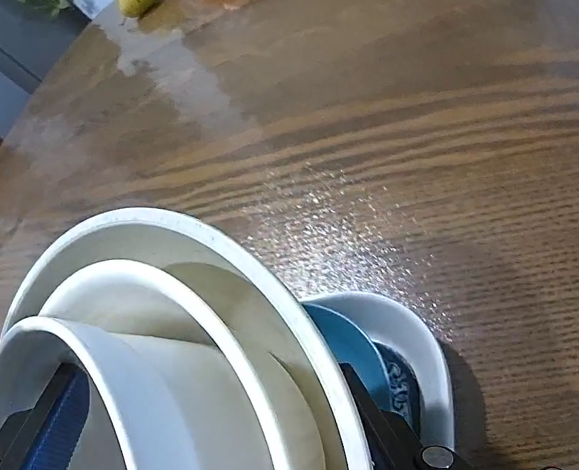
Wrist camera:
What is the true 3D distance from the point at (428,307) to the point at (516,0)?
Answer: ~21.3 centimetres
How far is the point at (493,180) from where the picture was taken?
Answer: ~18.6 centimetres
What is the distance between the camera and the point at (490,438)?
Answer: ~13.6 centimetres
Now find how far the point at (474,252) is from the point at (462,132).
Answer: ~6.7 centimetres
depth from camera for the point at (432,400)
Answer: ~14.0 centimetres
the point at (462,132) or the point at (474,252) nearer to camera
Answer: the point at (474,252)
